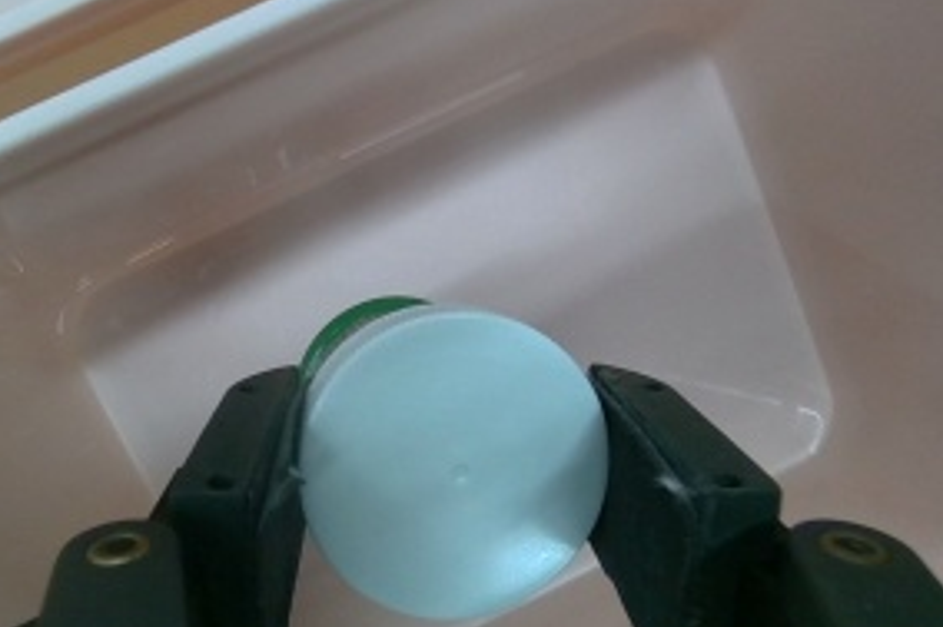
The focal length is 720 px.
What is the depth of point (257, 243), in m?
0.201
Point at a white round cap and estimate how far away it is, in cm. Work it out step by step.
Position in the image: (456, 452)
Edges: (453, 310), (453, 618)
Size in the image = 618 − 310 = 308 px
Actual size ≈ 3.9 cm
Distance = focal length × actual size ÷ size in the image = 720 × 3.9 ÷ 308 = 9.1 cm
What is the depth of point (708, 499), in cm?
7.2
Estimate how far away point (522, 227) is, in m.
0.209
